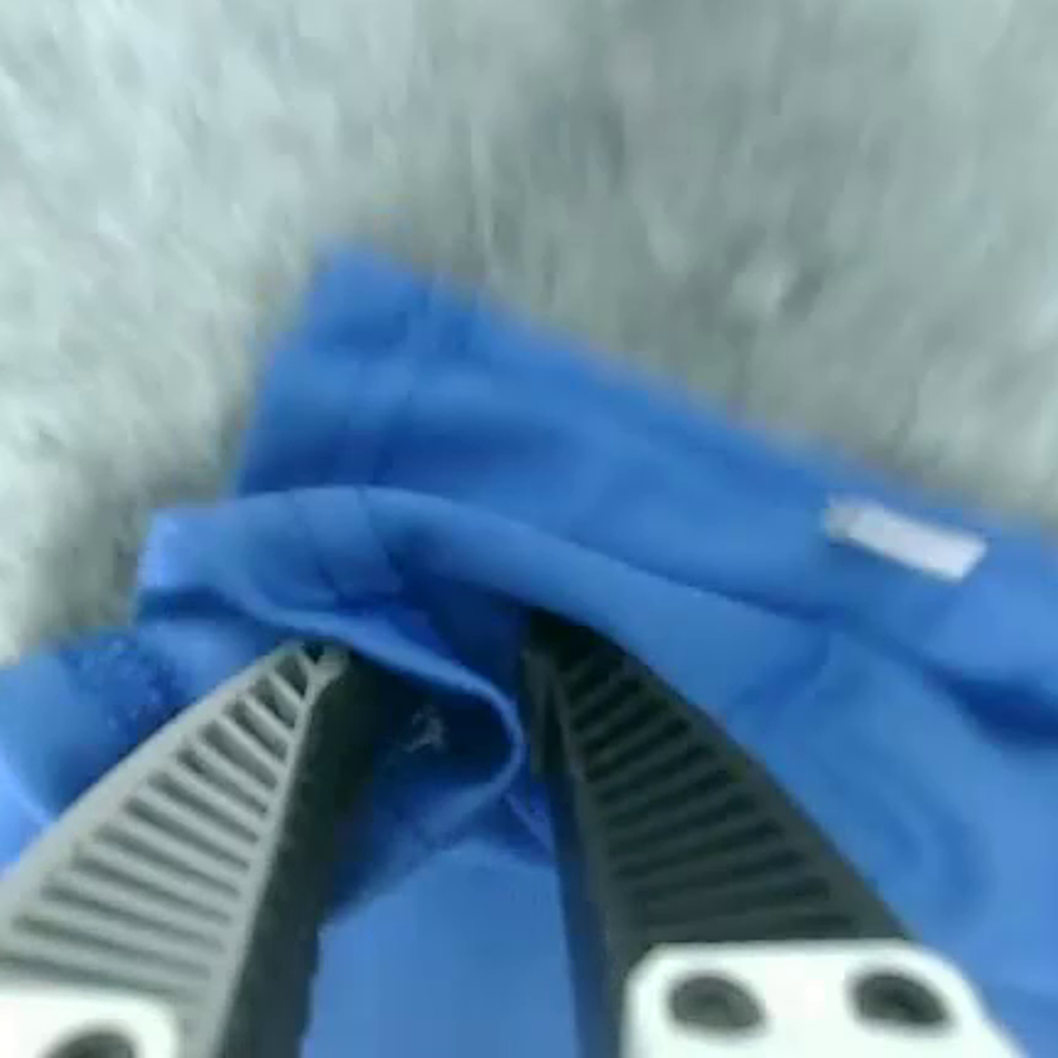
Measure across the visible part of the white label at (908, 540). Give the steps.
True span ≈ 2.1 cm
Edge pixels: (825, 514), (977, 563)
Apparent span = √((977 − 825)² + (563 − 514)²) = 160 px
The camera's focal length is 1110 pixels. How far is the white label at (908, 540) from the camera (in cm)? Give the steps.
Depth = focal length × true span ÷ apparent span = 1110 × 2.1 ÷ 160 = 14.6 cm
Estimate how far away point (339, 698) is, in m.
0.118
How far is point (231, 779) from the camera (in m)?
0.100
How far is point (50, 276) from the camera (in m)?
0.143
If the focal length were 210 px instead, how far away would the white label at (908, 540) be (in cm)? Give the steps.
Depth = focal length × true span ÷ apparent span = 210 × 2.1 ÷ 160 = 2.8 cm
